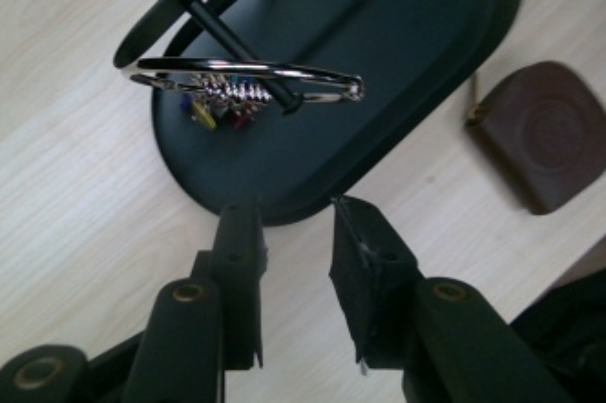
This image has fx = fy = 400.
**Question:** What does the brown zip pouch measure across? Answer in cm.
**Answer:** 8.8 cm

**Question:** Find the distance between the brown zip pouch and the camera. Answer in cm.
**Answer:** 29.6 cm

